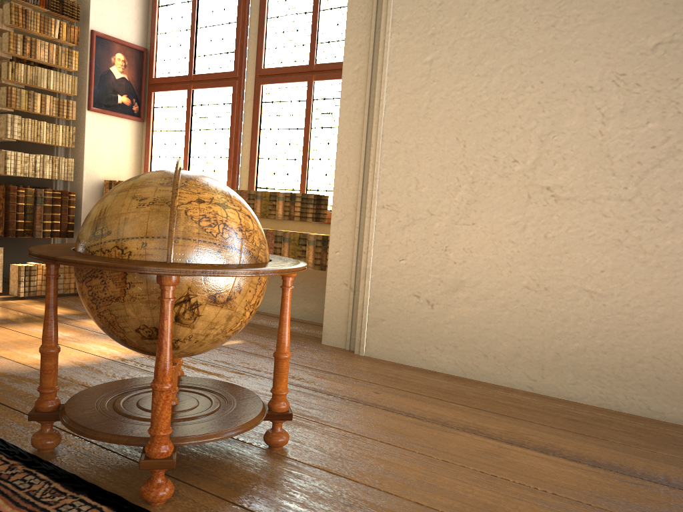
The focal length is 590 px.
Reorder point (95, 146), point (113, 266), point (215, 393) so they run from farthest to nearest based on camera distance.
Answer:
point (95, 146) > point (215, 393) > point (113, 266)

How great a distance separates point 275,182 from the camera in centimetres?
705

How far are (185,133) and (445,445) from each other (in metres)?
5.81

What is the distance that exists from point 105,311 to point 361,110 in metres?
3.47

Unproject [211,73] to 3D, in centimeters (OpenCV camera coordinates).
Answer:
(-165, -246, 747)

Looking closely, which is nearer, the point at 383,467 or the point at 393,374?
the point at 383,467

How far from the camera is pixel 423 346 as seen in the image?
5013 mm

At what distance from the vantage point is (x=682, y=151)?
13.0 feet

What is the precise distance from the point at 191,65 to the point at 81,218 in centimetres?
242

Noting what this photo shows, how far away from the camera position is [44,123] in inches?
278

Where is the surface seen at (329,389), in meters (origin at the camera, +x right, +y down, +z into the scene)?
(-0.08, 0.86, 4.21)

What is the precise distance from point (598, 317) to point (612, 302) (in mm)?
144

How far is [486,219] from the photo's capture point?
4.69m

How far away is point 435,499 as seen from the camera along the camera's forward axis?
2650mm

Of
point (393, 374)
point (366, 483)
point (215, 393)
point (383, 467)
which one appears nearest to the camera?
point (366, 483)

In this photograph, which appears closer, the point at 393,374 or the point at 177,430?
the point at 177,430

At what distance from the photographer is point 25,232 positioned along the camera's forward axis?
6964 millimetres

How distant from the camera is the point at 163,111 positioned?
804 cm

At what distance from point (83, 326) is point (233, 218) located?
12.0 ft

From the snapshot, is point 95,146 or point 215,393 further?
point 95,146

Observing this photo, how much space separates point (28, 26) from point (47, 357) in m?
5.60

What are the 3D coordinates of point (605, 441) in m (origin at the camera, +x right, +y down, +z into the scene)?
(1.60, 1.05, 3.58)

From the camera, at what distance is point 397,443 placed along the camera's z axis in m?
3.27
